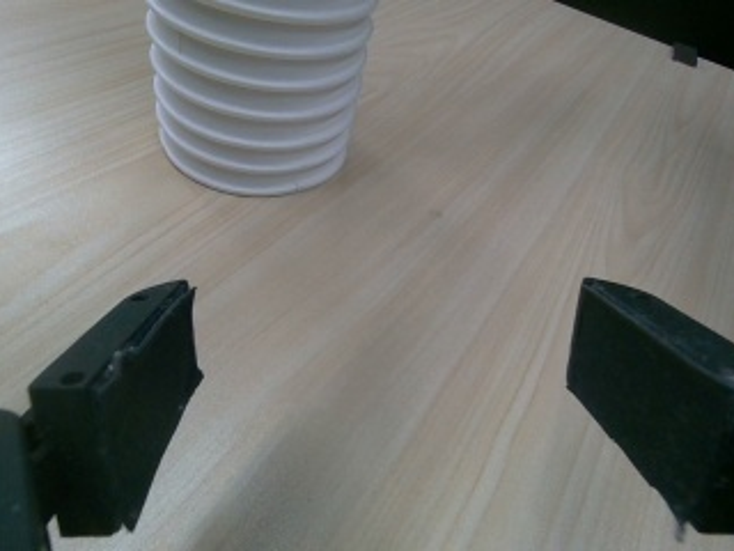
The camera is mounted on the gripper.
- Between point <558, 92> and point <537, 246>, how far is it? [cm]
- Just about 17.4 cm.
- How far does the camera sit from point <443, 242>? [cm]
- Estimated at 21.6 cm.
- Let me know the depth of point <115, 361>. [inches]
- Its depth is about 2.6 in.
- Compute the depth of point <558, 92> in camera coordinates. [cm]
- 34.9 cm, roughly.
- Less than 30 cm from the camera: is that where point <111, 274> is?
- yes
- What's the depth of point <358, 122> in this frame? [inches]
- Close to 10.5 in.
